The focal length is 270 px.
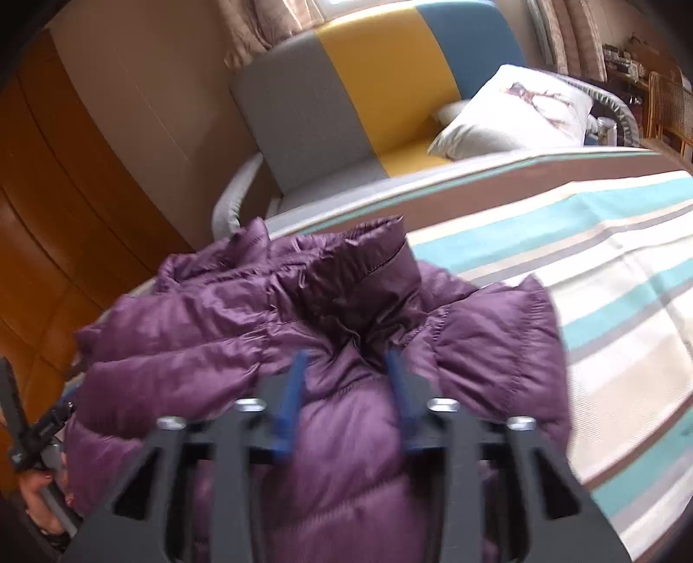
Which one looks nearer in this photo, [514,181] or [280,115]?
[514,181]

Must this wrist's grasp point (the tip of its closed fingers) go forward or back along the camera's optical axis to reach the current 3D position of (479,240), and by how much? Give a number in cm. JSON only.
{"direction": "forward", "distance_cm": 4.5}

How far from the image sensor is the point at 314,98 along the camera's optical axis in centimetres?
70.1

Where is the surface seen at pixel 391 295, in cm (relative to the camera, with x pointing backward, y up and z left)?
(-13.3, -0.3, -2.4)

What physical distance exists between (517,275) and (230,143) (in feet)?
4.361

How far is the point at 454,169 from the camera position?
246 mm

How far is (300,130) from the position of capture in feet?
2.526

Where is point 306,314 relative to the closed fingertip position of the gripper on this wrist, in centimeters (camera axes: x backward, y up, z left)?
(-2.1, 2.3, 2.2)

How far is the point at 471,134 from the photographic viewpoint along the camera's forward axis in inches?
16.30

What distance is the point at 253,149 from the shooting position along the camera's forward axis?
3.616 feet

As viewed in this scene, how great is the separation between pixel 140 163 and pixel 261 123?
95.2 centimetres

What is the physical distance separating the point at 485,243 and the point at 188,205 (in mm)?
1592

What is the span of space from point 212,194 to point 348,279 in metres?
1.439

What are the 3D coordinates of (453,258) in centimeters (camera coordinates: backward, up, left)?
(-17.6, 2.2, -7.7)

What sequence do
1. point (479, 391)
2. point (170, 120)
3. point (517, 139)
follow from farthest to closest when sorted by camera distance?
1. point (170, 120)
2. point (517, 139)
3. point (479, 391)

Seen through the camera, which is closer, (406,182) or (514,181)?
(514,181)

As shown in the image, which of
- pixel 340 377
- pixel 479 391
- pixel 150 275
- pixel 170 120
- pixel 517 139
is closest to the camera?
pixel 479 391

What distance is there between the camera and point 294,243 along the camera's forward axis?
214 millimetres

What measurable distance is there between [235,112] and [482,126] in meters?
1.064

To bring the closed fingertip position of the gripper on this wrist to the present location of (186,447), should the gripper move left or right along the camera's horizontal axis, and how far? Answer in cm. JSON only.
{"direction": "left", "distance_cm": 4.4}

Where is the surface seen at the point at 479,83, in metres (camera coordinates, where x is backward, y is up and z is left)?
(-0.614, 0.698, -0.459)

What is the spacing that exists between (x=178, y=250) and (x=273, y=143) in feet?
3.657

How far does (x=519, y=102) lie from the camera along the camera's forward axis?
1.216 ft

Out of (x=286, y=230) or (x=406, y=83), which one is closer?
(x=286, y=230)

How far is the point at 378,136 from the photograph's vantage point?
2.534ft

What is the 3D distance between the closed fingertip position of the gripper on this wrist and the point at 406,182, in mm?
212

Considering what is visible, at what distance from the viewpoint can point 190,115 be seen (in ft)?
3.060
